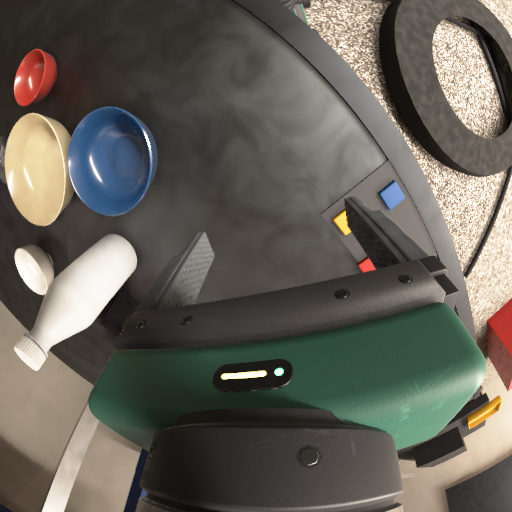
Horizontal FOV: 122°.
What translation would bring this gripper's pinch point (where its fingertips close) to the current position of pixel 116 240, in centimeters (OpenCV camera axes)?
(-19.7, 0.1, 9.1)

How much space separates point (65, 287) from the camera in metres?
0.185

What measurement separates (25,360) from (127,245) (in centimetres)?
19.3

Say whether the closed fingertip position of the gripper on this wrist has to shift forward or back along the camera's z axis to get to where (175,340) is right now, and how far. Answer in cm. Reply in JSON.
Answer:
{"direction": "back", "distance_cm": 11.5}

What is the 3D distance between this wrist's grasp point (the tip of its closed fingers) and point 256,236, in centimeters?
9.5

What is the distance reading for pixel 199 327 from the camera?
7.1 centimetres

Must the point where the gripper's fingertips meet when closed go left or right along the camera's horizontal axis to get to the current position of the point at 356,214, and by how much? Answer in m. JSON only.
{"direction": "right", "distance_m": 0.048}

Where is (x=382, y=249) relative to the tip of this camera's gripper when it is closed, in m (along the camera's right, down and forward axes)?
(0.046, 0.018, -0.078)

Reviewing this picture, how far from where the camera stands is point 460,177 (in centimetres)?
93.1

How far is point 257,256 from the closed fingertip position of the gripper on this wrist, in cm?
11.0

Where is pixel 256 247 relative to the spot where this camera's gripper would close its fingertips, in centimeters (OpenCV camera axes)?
(-1.5, 1.1, 10.1)

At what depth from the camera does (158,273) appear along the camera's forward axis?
0.315 m

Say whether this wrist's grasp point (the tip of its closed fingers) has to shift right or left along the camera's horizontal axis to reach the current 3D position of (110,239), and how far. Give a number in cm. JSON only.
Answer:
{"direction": "left", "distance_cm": 20.5}

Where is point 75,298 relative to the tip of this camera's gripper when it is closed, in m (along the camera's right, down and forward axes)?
(-0.194, 0.064, 0.004)

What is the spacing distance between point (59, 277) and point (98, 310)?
5.7cm

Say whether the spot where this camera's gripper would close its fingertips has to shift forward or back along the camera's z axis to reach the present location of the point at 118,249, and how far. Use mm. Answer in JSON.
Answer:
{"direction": "forward", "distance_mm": 84}

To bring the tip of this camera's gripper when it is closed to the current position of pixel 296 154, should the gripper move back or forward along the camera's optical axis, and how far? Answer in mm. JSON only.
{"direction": "forward", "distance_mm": 45}

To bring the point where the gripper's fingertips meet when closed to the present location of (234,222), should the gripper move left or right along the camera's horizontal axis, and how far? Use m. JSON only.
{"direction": "left", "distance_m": 0.040}

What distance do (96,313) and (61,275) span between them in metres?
0.057

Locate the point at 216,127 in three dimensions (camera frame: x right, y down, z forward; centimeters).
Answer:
(-4.1, -13.2, 22.0)
